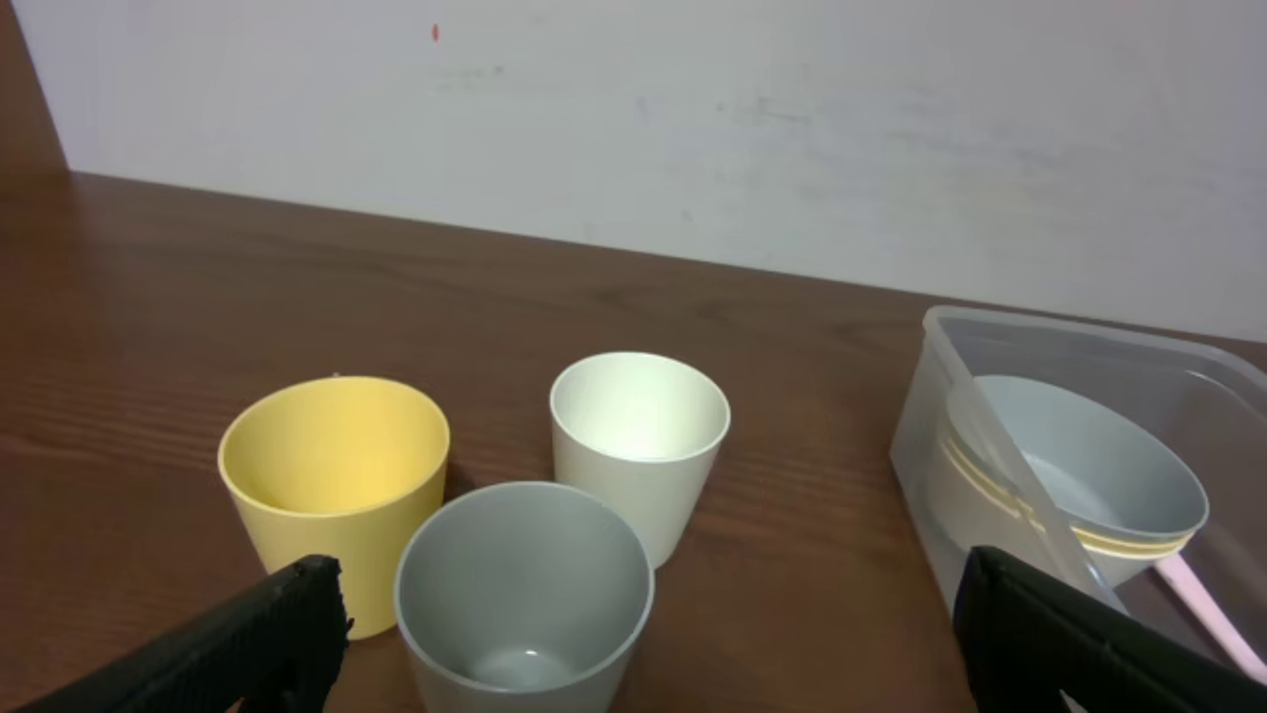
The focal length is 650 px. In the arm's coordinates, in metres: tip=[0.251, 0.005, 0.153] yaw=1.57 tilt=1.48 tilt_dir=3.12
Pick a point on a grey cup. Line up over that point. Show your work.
Grey cup: pixel (525, 575)
Spot straight below the gripper: below the picture
Gap right in the picture ≈ -0.023 m
Gap up in the picture ≈ 0.098 m
Picture right, in the arm's axes = (cos(yaw), sin(yaw)) = (cos(1.57), sin(1.57)) = (0.001, 1.000)
Picture up, in the arm's axes = (-sin(yaw), cos(yaw)) = (-1.000, 0.001)
Move = gap right * picture right + gap up * picture up = -0.023 * (0.001, 1.000) + 0.098 * (-1.000, 0.001) = (-0.098, -0.023) m
Goal = tip + move = (0.251, 0.005) + (-0.098, -0.023) = (0.153, -0.018) m
Length of the move = sqrt((-0.098)^2 + (-0.023)^2) = 0.101 m
Lined up to begin with (within 0.02 m)? 0.101 >= 0.02, so no
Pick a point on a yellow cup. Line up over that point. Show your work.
Yellow cup: pixel (337, 446)
Spot straight below the gripper: below the picture
Gap right in the picture ≈ -0.109 m
Gap up in the picture ≈ 0.146 m
Picture right, in the arm's axes = (cos(yaw), sin(yaw)) = (cos(1.57), sin(1.57)) = (0.001, 1.000)
Picture up, in the arm's axes = (-sin(yaw), cos(yaw)) = (-1.000, 0.001)
Move = gap right * picture right + gap up * picture up = -0.109 * (0.001, 1.000) + 0.146 * (-1.000, 0.001) = (-0.146, -0.109) m
Goal = tip + move = (0.251, 0.005) + (-0.146, -0.109) = (0.105, -0.104) m
Length of the move = sqrt((-0.146)^2 + (-0.109)^2) = 0.182 m
Lined up to begin with (within 0.02 m)? 0.182 >= 0.02, so no
